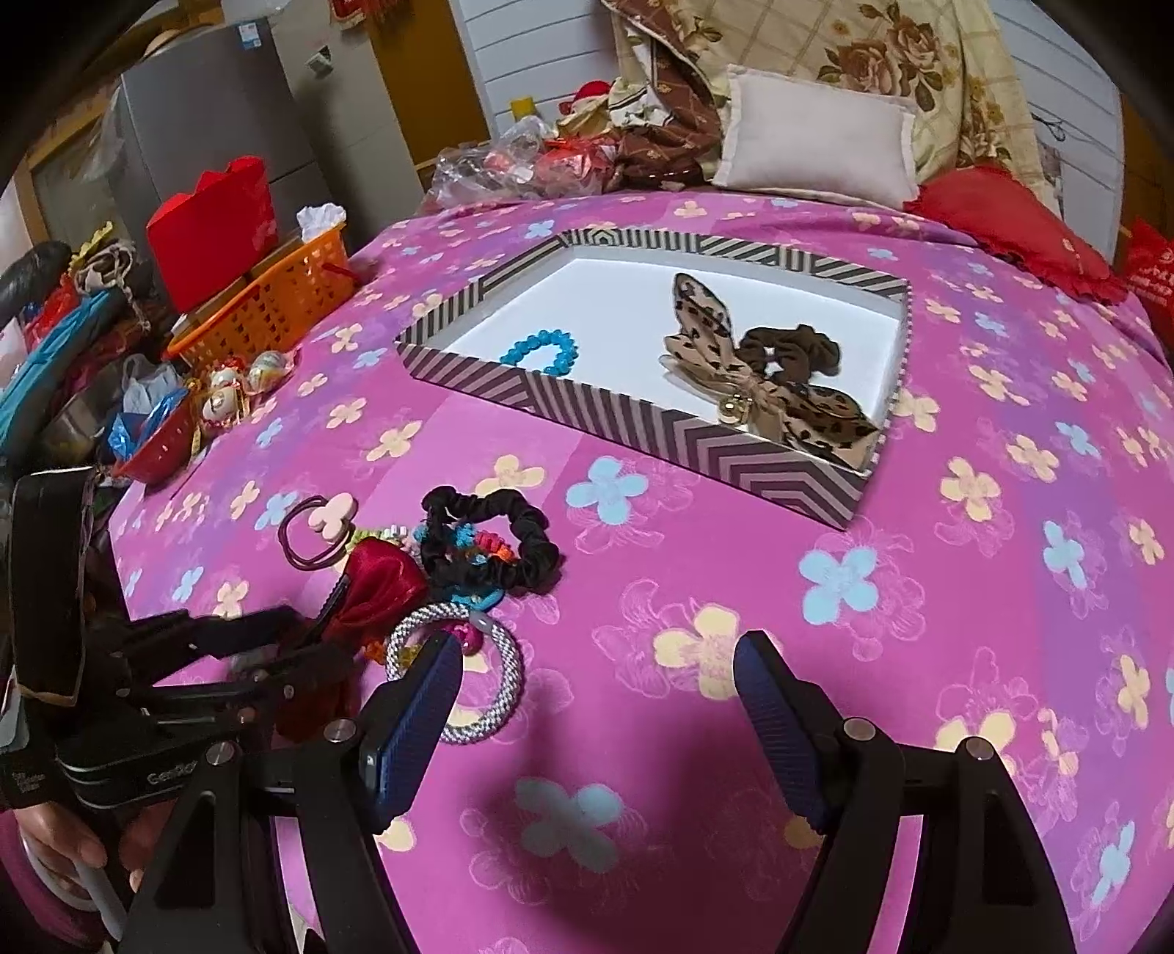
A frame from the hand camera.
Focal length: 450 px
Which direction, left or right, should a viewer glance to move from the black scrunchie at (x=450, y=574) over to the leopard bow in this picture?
right

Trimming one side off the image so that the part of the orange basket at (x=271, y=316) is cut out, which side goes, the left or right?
left

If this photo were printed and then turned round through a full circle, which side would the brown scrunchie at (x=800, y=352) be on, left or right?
right

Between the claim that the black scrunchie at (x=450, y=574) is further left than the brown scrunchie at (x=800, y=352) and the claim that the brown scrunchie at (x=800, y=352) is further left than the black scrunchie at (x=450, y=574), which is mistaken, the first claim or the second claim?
the second claim

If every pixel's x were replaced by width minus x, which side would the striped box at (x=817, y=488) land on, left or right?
left

